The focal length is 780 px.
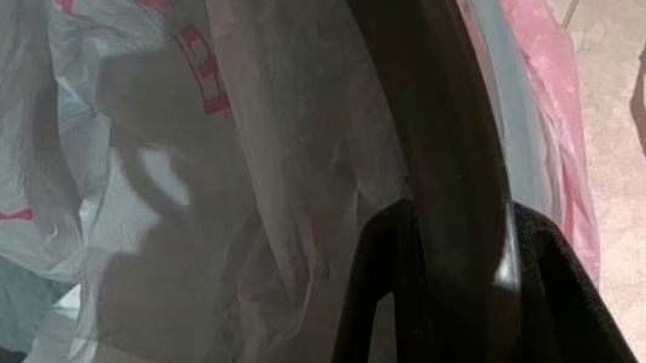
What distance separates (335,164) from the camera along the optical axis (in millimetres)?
125

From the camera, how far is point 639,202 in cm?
40.5

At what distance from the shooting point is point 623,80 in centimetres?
40.9

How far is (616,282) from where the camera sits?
0.401 meters

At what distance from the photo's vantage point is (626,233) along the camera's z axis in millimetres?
403
